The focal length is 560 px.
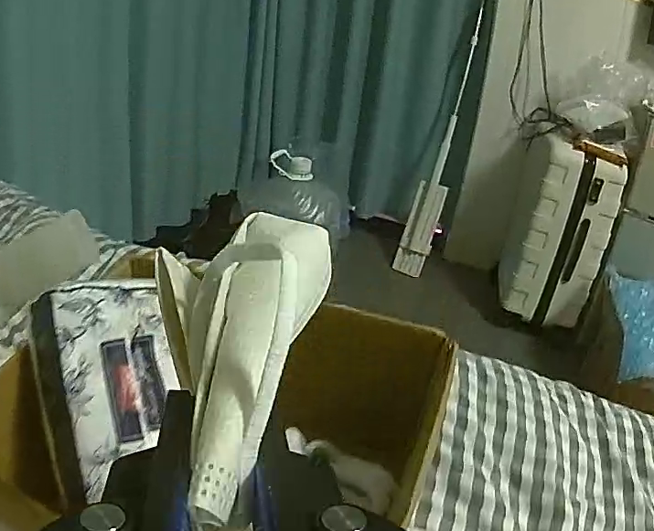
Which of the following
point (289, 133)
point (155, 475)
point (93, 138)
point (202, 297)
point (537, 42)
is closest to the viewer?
point (155, 475)

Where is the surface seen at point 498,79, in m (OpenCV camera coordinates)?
(0.638, -0.656, 1.895)

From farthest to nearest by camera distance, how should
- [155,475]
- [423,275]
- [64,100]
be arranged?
[423,275] → [64,100] → [155,475]

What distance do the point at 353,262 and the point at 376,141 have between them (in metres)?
0.484

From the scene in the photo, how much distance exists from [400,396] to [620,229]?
1.499 metres

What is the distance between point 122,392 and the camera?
0.841 feet

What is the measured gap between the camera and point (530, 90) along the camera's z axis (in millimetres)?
1864

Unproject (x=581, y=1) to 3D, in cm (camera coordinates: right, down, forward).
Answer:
(92.3, -89.1, 167.0)

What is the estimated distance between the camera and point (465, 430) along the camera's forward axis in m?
0.409

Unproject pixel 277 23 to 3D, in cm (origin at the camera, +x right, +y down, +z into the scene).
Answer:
(-16.4, -93.9, 205.0)

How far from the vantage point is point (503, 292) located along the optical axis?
1.855 metres

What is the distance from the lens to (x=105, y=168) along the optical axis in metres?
1.499

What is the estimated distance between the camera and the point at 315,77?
213.6 cm

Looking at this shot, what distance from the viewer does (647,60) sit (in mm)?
1655

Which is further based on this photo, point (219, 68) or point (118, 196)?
point (219, 68)

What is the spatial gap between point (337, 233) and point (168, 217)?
618 millimetres

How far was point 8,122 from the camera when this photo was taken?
1.106 meters

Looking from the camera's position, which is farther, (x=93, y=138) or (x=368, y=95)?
(x=368, y=95)

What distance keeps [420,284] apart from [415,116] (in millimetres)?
639

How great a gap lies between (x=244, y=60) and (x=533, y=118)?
1.117m

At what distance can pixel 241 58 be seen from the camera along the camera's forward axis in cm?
205.1

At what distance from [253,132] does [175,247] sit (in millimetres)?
639
